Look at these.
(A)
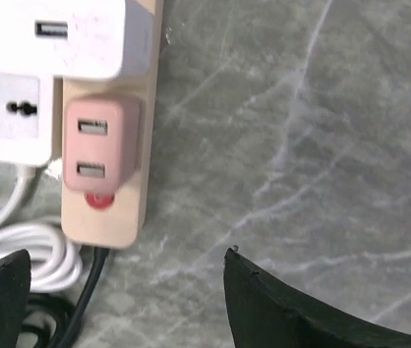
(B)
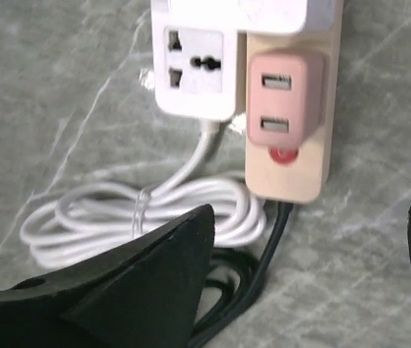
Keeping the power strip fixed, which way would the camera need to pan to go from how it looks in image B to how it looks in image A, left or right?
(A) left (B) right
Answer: B
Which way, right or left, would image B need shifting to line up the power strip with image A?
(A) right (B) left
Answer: B
